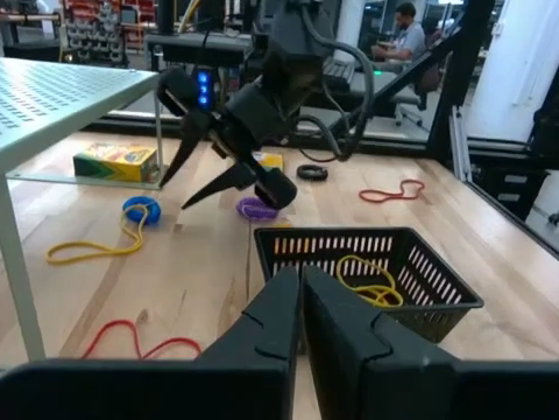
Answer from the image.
- Compute the depth of the point at (21, 110) in camera coordinates.
[1] 7.0in
[2] 9.8in
- 2
- Tell me how far into the scene the point at (178, 296) sits, measured from the camera.
[1] 7.7in
[2] 21.6in
[3] 12.9in
- 3
- How far does the camera sit from the point at (436, 117)?
[1] 29.9in
[2] 44.6in
- 1
- Is the point at (98, 112) less than 6in from the camera?
[1] No
[2] Yes
- 1
